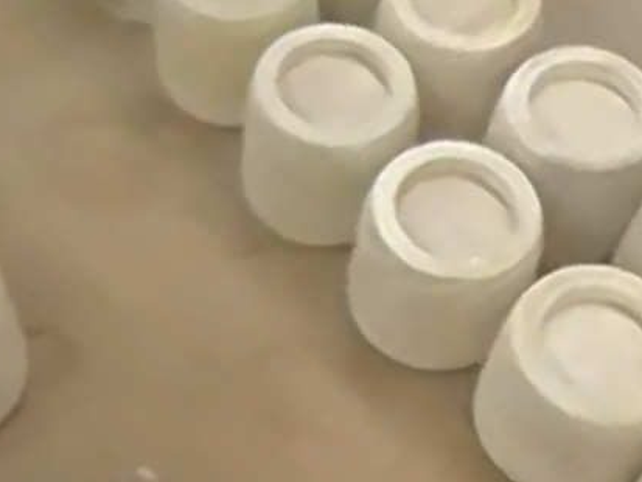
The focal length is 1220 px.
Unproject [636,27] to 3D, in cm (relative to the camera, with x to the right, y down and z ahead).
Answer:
(28.4, -19.2, 111.5)

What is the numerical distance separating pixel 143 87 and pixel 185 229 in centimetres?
13.5

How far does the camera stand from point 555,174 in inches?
35.54

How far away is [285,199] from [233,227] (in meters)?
0.087

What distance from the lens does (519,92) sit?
922 millimetres

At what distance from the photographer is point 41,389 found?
0.922 metres

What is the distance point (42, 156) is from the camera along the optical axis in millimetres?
1037

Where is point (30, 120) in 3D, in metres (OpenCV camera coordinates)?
(-0.249, -0.102, 1.052)

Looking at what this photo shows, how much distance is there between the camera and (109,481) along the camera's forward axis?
87.1 cm

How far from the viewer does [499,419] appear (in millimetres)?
841

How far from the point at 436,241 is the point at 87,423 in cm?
29.4

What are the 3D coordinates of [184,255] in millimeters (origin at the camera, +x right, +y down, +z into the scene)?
(-110, 12, 985)

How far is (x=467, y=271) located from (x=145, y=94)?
353 mm

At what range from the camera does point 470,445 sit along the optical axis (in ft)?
2.872

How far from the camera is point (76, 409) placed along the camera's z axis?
2.997 ft

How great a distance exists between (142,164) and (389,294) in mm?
271

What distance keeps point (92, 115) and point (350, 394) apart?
341 mm

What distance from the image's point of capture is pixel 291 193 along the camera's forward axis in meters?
0.912
